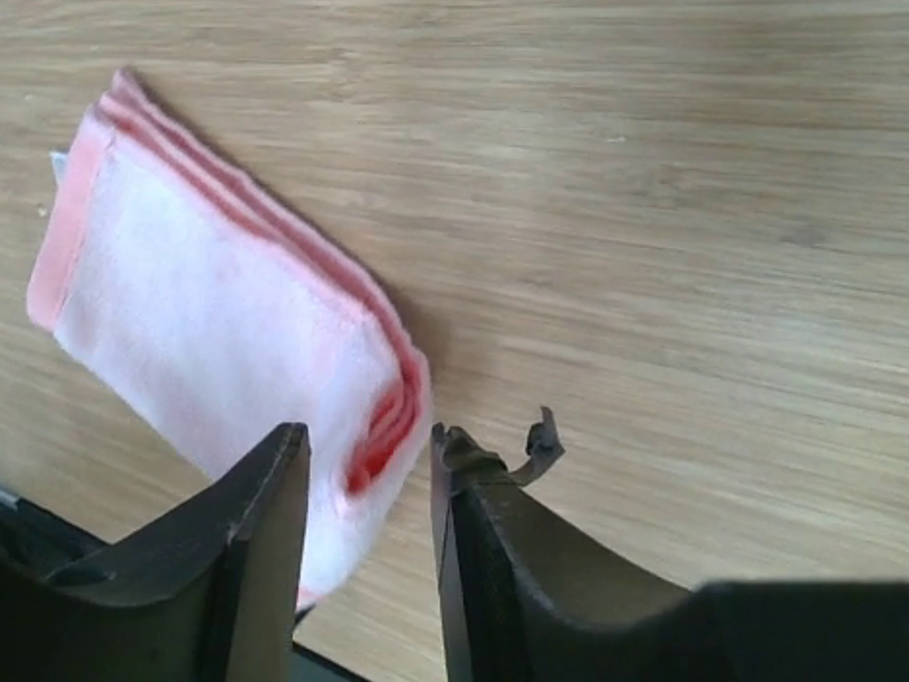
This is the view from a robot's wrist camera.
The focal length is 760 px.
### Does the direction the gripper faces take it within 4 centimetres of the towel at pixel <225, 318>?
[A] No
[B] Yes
A

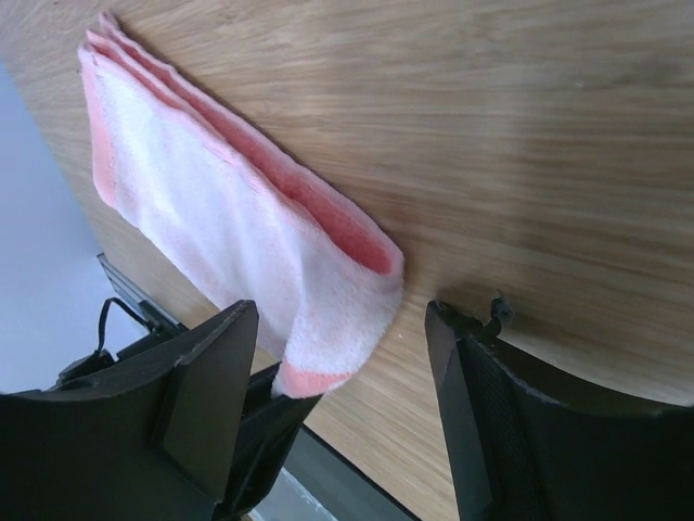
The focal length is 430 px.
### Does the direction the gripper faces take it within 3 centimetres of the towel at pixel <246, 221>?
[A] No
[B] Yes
A

